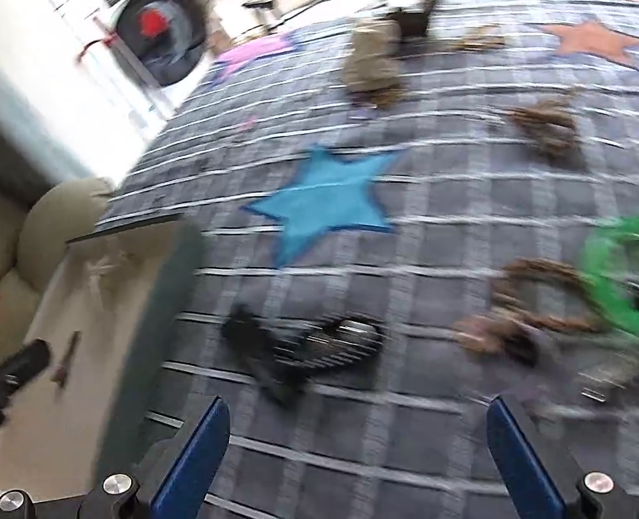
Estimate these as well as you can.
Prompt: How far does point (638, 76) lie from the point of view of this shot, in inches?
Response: 10.2

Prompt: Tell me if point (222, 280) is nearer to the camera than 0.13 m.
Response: no

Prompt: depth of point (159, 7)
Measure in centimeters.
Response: 147.1

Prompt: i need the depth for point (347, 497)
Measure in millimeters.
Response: 177

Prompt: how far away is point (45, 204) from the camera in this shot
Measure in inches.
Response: 29.4

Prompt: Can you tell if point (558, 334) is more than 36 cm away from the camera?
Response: no

